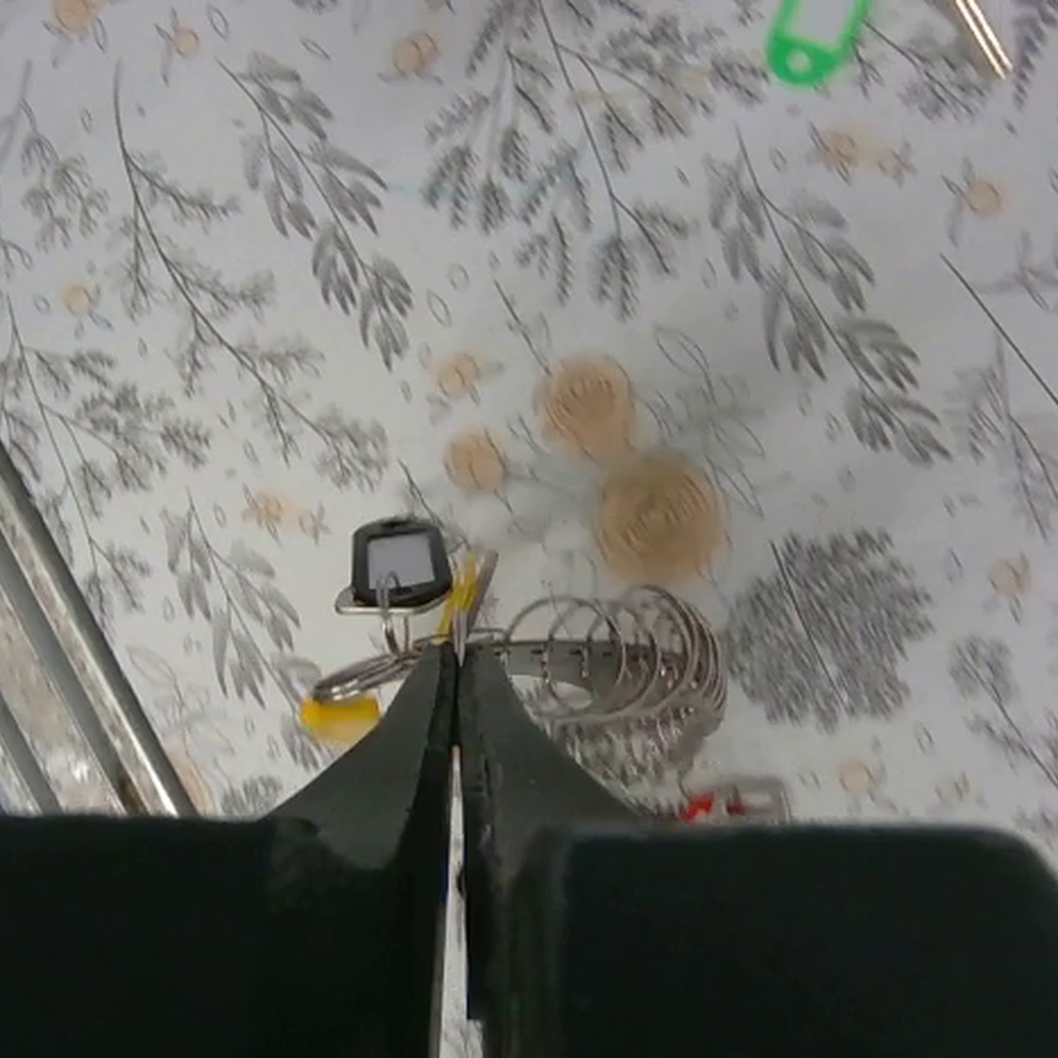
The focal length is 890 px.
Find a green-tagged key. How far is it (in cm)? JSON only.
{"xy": [812, 35], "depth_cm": 24.9}
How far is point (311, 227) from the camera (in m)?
0.279
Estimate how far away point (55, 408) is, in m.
0.299
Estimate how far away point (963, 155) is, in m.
0.246
